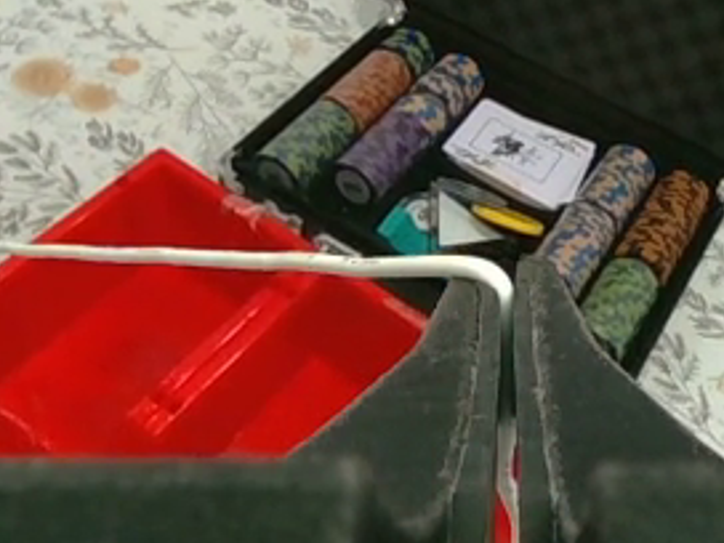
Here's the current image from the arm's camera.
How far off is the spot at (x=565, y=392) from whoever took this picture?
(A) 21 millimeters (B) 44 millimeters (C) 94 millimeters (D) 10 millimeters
C
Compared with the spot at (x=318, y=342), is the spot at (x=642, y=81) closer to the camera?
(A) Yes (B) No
B
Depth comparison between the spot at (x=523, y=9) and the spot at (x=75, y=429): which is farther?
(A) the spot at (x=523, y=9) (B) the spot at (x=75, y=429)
A
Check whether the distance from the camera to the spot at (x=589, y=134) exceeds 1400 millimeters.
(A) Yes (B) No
B
